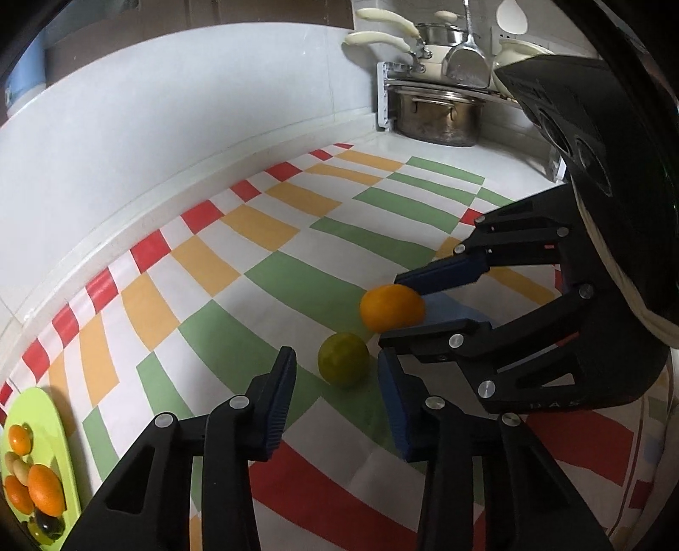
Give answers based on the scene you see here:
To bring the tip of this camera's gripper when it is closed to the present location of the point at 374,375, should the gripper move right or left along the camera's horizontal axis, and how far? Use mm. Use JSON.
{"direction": "right", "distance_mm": 21}

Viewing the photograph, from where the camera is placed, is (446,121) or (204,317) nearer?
(204,317)

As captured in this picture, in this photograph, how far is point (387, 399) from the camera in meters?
0.092

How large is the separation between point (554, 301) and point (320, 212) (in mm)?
226

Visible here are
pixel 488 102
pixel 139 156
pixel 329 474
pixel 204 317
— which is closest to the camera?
pixel 329 474

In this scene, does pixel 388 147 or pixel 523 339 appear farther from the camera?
pixel 388 147

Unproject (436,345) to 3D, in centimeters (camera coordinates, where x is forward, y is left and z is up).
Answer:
(10.9, -4.5, -2.6)

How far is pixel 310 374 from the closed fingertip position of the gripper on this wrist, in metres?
0.023

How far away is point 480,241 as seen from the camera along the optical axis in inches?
4.94

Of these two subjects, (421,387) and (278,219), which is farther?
(278,219)

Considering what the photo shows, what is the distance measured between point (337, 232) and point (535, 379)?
7.79 inches

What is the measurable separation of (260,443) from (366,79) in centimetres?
61.3

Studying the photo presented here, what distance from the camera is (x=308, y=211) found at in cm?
26.4

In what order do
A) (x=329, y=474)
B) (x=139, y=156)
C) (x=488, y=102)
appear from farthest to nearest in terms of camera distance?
(x=488, y=102), (x=139, y=156), (x=329, y=474)

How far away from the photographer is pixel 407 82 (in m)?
0.381

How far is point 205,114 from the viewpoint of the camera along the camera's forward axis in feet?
0.784

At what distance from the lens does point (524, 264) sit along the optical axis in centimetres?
11.8

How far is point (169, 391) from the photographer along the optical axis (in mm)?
134

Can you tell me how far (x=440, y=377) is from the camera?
0.133 metres

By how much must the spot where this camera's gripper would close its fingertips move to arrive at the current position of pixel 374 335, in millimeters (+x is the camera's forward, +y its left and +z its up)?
(26, -23, 6)

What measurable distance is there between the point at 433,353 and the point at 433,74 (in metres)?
0.524

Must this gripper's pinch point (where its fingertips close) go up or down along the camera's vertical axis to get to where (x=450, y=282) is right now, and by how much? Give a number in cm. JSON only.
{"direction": "up", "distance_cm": 3.8}

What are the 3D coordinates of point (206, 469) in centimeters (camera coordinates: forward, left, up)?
(4.6, 3.1, -4.4)

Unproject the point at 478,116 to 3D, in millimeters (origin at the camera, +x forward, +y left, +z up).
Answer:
(397, -294, 358)

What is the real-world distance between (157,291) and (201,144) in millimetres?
192

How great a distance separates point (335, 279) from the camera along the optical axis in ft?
0.631

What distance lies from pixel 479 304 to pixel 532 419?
3.52 inches
